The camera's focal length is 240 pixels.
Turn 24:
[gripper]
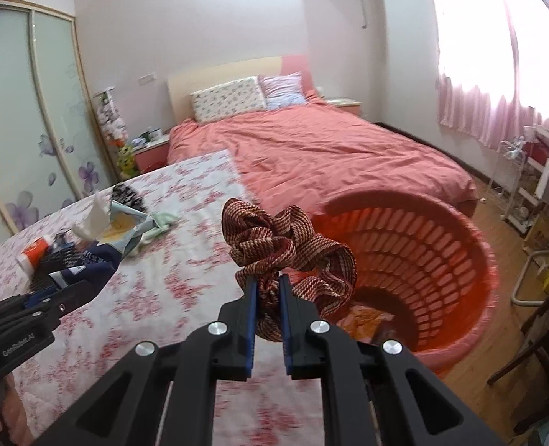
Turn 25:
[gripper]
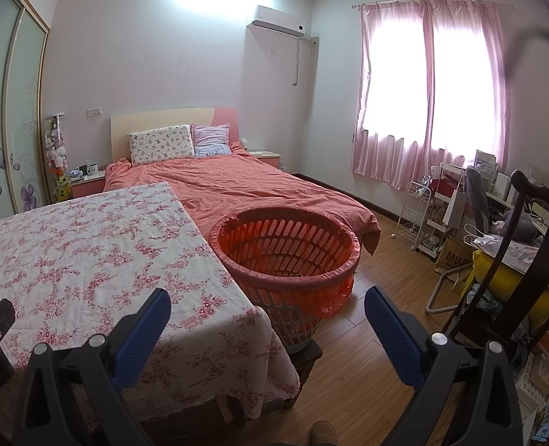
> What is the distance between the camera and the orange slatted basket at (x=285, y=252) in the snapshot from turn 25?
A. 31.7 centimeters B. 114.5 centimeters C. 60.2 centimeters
C. 60.2 centimeters
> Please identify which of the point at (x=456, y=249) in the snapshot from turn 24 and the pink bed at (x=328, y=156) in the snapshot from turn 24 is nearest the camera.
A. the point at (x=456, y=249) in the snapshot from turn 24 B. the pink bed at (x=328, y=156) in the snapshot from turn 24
A. the point at (x=456, y=249) in the snapshot from turn 24
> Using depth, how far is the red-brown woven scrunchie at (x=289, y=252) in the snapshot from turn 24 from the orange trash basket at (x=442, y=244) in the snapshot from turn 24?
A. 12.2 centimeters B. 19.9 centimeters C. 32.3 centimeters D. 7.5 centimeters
C. 32.3 centimeters
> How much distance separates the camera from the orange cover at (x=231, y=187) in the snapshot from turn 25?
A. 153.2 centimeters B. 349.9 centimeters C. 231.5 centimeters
A. 153.2 centimeters
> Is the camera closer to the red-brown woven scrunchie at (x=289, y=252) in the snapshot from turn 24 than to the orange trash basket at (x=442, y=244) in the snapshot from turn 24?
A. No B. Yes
B. Yes
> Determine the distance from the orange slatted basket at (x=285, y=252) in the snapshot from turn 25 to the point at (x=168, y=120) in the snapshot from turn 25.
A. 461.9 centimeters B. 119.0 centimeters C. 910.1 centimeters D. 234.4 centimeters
D. 234.4 centimeters
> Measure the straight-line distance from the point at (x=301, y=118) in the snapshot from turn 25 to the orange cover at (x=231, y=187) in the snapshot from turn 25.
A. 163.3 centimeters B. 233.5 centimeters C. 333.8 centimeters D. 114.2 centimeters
B. 233.5 centimeters
